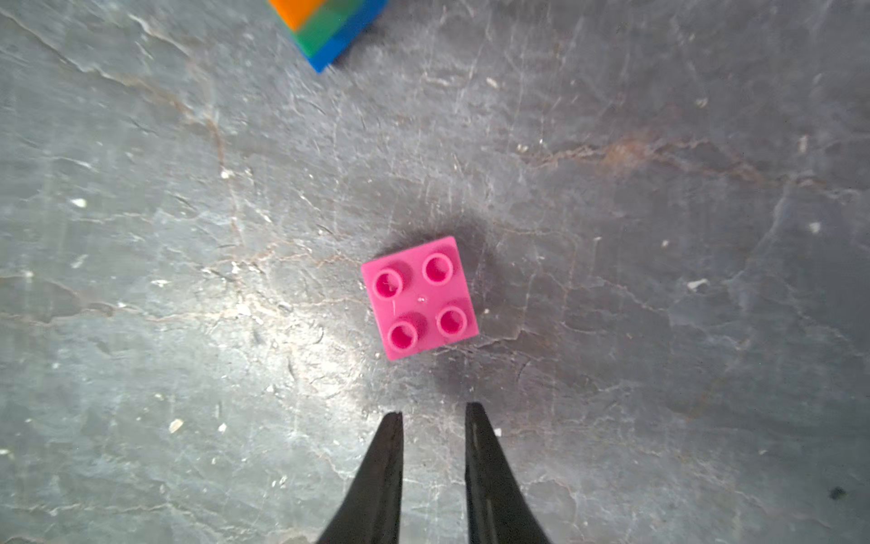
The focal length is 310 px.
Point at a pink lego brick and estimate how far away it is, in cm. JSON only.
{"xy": [415, 280], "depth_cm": 9.8}
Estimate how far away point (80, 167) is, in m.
0.114
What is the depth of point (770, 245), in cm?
11.6
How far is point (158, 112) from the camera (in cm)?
11.2
